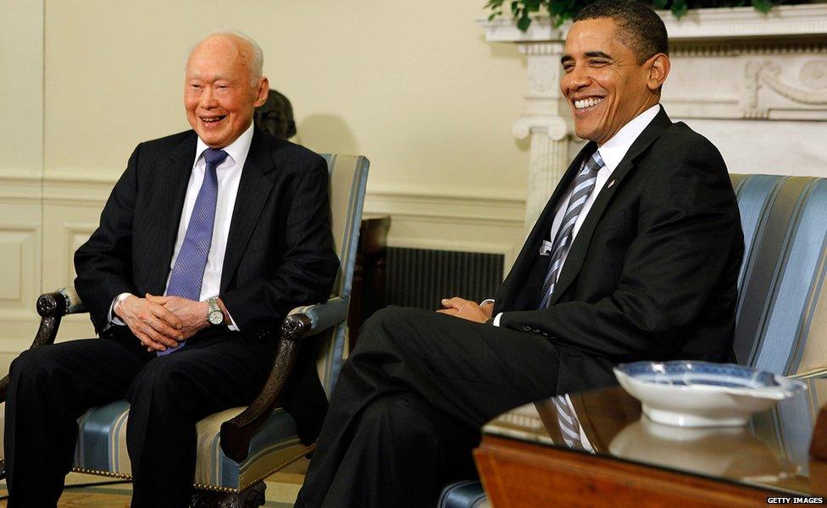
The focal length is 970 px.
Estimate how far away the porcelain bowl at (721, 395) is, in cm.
138.1
